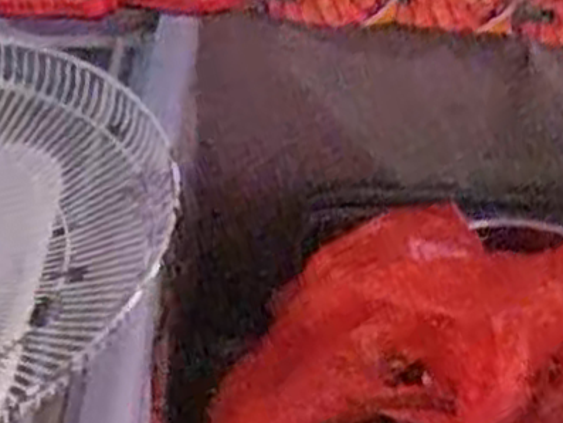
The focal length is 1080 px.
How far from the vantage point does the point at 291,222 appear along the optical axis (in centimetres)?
134.4

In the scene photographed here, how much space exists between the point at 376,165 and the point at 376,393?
36.9cm

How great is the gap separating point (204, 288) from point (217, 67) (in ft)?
0.975

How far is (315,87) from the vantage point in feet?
4.044

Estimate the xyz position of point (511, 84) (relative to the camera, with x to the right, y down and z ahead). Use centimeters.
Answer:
(25.7, -14.2, 119.2)

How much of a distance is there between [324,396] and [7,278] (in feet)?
1.266

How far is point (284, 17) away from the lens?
1.156 meters

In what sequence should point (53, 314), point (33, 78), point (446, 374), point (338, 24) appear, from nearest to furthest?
point (53, 314), point (33, 78), point (446, 374), point (338, 24)

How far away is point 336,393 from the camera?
1038 millimetres

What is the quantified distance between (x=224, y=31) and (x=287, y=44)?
0.070m

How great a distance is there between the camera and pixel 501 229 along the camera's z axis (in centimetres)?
117.3

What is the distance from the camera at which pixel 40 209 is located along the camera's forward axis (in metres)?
0.809

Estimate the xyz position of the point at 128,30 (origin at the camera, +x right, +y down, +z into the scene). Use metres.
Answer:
(-0.165, -0.196, 1.168)

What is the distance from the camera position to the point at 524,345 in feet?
3.302

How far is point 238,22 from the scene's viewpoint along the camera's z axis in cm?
117.8

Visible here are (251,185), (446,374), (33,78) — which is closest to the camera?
(33,78)

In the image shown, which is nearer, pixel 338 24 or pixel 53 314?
pixel 53 314

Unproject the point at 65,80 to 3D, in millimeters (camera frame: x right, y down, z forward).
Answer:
(-173, -106, 872)

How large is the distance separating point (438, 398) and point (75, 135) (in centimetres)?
41.6

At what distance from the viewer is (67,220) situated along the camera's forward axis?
801 mm

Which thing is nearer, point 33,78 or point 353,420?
point 33,78

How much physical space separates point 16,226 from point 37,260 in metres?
0.043
